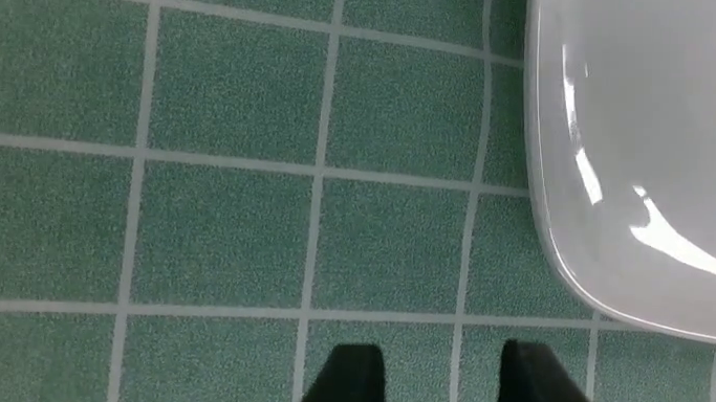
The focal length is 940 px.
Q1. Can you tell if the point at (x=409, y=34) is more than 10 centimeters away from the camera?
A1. Yes

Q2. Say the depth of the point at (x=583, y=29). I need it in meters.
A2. Close to 0.285 meters.

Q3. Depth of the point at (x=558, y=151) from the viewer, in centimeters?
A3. It's about 28.0 centimeters away.

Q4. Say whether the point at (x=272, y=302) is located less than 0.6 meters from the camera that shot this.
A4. Yes

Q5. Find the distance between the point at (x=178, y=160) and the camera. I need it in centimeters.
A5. Approximately 24.9 centimeters.

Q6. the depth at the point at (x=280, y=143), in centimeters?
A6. Its depth is about 25.8 centimeters.

